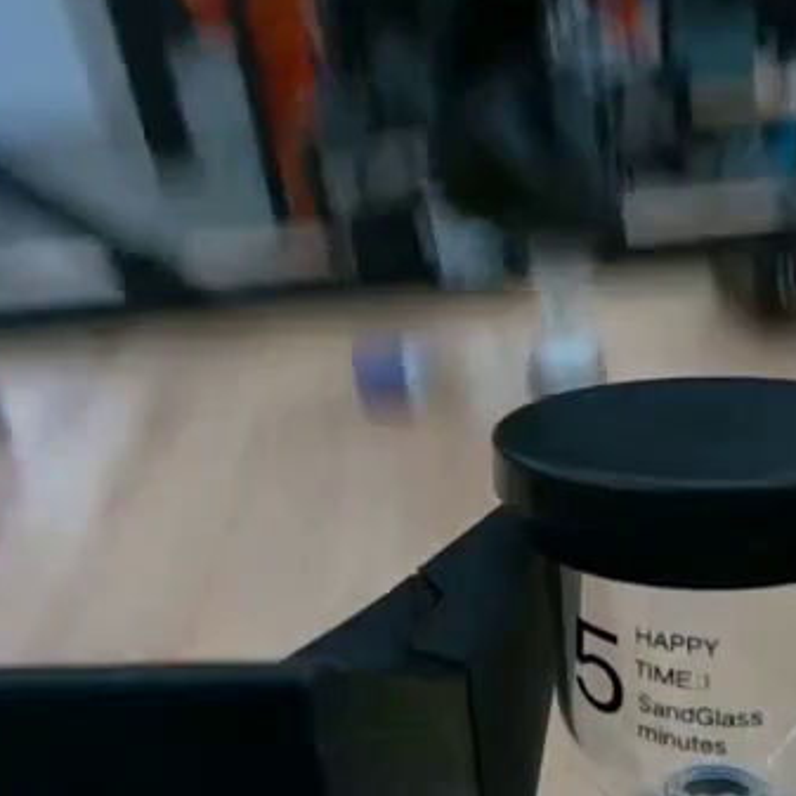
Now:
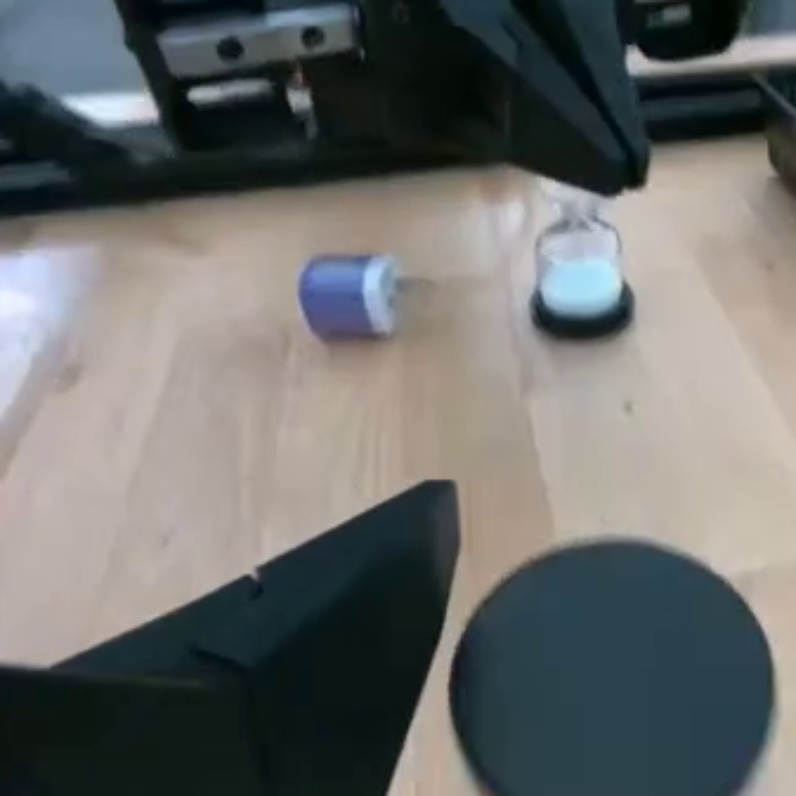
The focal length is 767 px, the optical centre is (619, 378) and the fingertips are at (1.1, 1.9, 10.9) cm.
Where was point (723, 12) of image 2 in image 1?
[673, 155]
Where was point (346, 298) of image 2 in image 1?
[388, 368]
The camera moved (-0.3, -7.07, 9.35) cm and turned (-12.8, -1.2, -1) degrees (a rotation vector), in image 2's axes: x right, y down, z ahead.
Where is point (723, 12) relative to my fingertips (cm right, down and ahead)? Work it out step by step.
Same point in image 1: (673, 155)
Lens distortion: small
Without the rotation = (673, 155) rotated by (12.8, 1.2, 1) degrees = (701, -47)
Disparity in y = -47 - 12 = -59 px
Pixels from centre = -47 - 378 = -425 px
Depth = (focal length * move down - pixels from centre * move ahead) / disparity = (767 * (-7.07) - (-425) * 9.35) / (-59) = (-5422.69 - (-3973.75)) / (-59) = -1448.94 / (-59) = 24.6 cm
Right of the camera = (x - centre x) * depth / focal length = (723 - 619) * 24.6 / 767 = 3.3 cm
Down from the camera = (y - centre y) * depth / focal length = (12 - 378) * 24.6 / 767 = -11.7 cm
From the fingertips = (right, down, depth) - fingertips = (3.3, -11.7, 24.6) - (1.1, 1.9, 10.9) = (2.2, -13.6, 13.7) cm
Between the fingers? no
